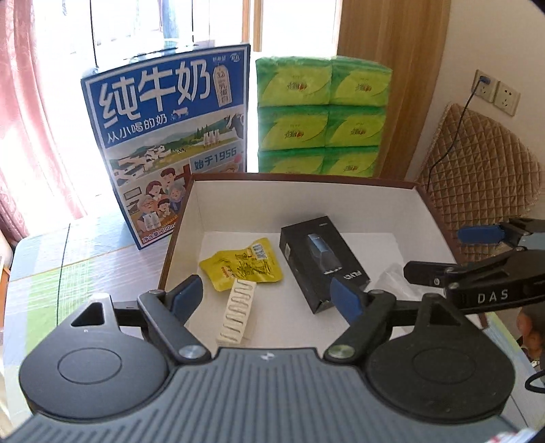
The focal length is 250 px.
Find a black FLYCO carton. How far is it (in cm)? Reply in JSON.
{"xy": [324, 262], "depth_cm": 32.7}
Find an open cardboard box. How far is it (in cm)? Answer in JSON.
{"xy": [382, 204], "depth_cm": 37.8}
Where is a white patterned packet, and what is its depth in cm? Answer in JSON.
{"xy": [237, 312], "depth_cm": 27.5}
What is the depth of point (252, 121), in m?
0.409
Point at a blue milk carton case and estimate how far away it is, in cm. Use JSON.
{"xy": [170, 143], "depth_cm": 31.2}
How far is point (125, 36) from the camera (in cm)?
104.1
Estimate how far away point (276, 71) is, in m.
0.355
